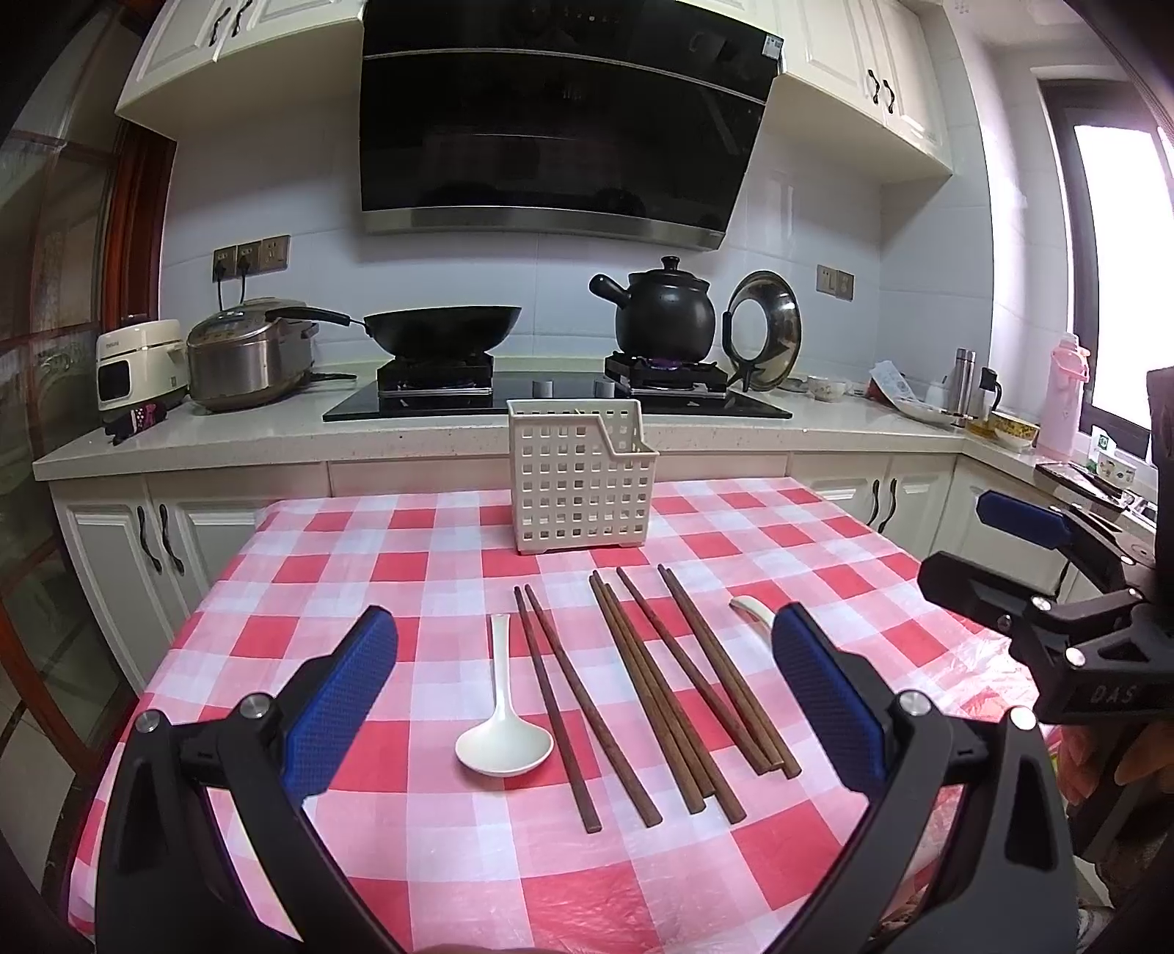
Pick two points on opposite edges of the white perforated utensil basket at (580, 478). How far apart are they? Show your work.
Real size ≈ 14.5 cm
Opposite edges: (510, 479), (654, 472)
Apparent size = √((654 - 510)² + (479 - 472)²) = 144 px
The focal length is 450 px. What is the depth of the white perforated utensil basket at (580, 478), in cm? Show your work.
Depth = focal length · real size / apparent size = 450 · 14.5 / 144 = 45.3 cm
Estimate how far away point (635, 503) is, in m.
0.472
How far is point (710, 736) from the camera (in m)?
0.251
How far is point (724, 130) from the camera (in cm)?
78.3
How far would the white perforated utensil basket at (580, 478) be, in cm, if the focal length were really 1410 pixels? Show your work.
Depth = focal length · real size / apparent size = 1410 · 14.5 / 144 = 142.0 cm
